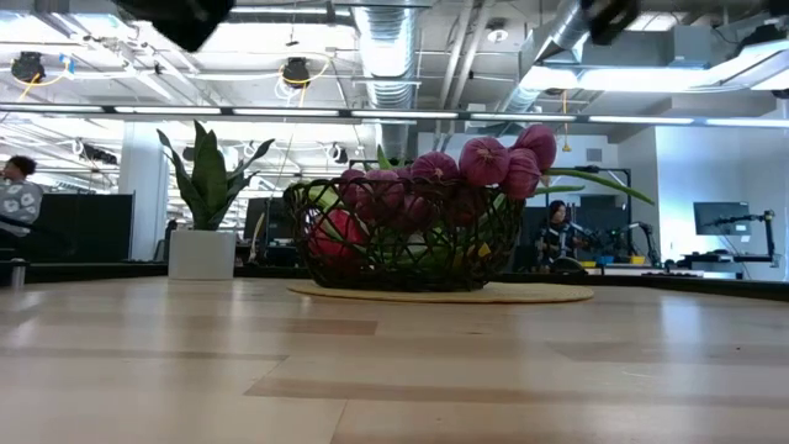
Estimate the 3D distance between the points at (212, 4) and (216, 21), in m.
0.016
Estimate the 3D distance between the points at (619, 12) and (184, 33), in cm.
34.6
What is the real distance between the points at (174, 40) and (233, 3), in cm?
5.7
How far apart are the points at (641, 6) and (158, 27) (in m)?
0.365
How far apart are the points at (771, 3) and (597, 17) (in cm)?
15.3
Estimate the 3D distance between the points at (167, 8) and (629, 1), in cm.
32.0
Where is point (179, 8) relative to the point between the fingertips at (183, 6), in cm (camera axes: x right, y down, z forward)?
-0.1, 0.2, -0.3
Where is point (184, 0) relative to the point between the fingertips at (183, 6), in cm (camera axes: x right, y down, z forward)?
0.2, -0.2, -0.3
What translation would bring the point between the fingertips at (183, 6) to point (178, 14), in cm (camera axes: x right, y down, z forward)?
-0.3, 0.4, 0.0
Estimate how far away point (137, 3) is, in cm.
24.5
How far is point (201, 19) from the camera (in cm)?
33.0
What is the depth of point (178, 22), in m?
0.329
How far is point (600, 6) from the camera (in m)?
0.322
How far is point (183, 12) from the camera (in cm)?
23.3
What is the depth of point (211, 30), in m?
0.337
